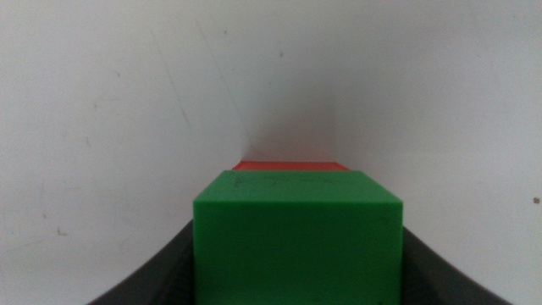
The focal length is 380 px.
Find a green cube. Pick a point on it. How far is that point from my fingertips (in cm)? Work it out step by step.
Where the fingertips would meet: pixel (292, 253), depth ≈ 11.9 cm
Green cube: pixel (298, 230), depth ≈ 9.9 cm
Forward = object depth − fingertip depth = 9.9 − 11.9 = -2.0 cm
Right of the fingertips ≈ 0.0 cm
Down from the fingertips ≈ -1.1 cm
Total distance = √(forward² + right² + down²) = √((-2.0)² + 0.0² + (-1.1)²) = 2.3 cm
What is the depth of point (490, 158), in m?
0.192
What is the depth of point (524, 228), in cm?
19.5
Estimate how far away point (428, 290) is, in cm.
8.2
